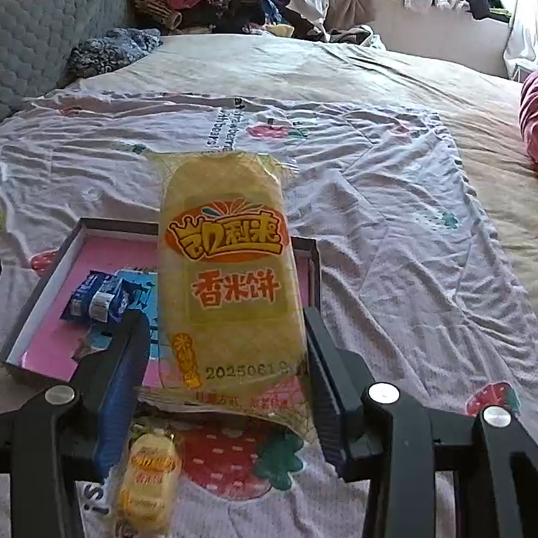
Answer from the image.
The true width of the yellow rice-cracker bag located at (232, 325) is 3.8 centimetres.
